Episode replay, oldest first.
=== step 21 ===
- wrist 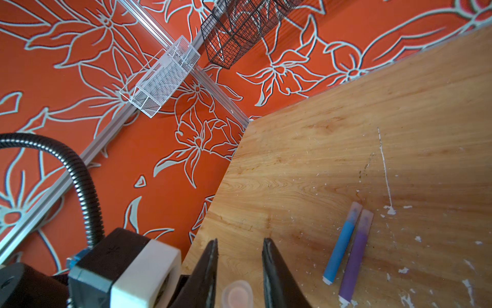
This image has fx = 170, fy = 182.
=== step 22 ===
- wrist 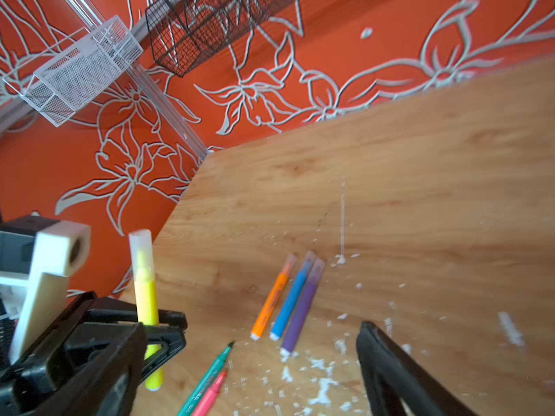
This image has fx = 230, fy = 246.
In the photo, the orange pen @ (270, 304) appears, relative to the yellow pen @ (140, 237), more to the right.
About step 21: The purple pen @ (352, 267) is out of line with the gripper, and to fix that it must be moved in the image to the left.
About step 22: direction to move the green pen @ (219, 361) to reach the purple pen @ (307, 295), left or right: right
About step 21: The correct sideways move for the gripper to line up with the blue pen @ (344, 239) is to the right.
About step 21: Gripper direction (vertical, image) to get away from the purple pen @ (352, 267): up.
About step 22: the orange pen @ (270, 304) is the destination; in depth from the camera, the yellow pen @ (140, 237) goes farther
